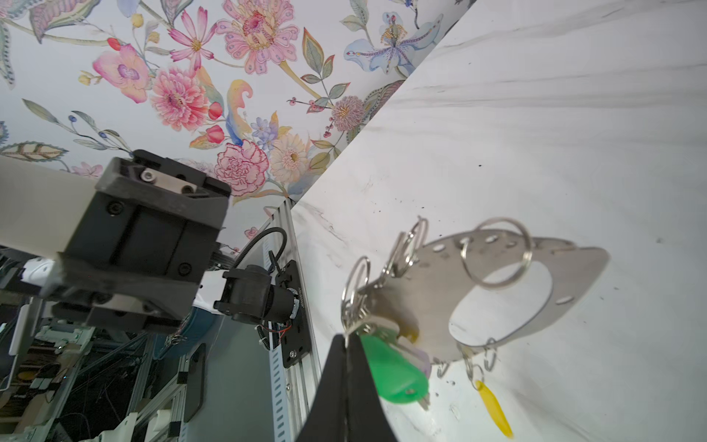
Prompt: Estimate how far point (257, 44) lies from the yellow tag @ (495, 407) in the physical scene. (Unit: centimeters) Reply in plain English.
Response: A straight line from the yellow tag @ (495, 407) to point (257, 44) would be 65.6 centimetres long.

Prompt: does the camera sit more than 13 centimetres from the yellow tag @ (495, 407)
Response: Yes

Prompt: Say the depth of point (227, 399). (Unit: centimeters) Reply in plain English.
Response: In camera coordinates, point (227, 399) has a depth of 53.9 centimetres.

